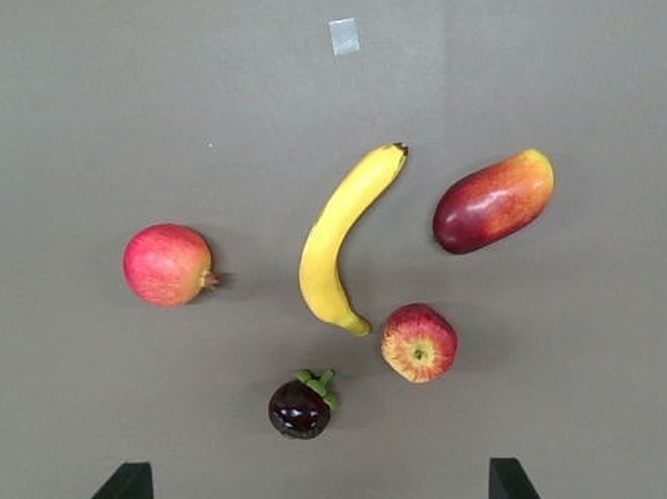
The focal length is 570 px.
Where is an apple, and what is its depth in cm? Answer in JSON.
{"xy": [418, 342], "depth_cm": 51.7}
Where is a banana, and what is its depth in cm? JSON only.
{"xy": [329, 239], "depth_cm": 52.4}
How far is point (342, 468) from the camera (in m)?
0.613
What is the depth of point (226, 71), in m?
0.533
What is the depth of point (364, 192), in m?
0.516
